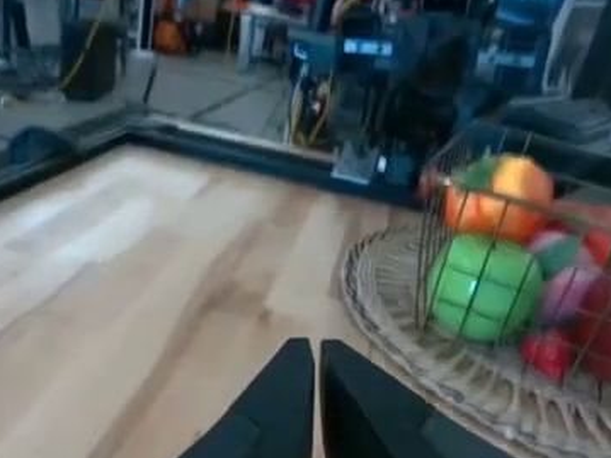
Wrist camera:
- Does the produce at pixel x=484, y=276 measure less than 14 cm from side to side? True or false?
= true
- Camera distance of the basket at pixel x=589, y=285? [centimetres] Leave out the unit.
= 36.1
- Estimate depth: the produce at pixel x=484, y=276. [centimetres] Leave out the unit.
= 37.8
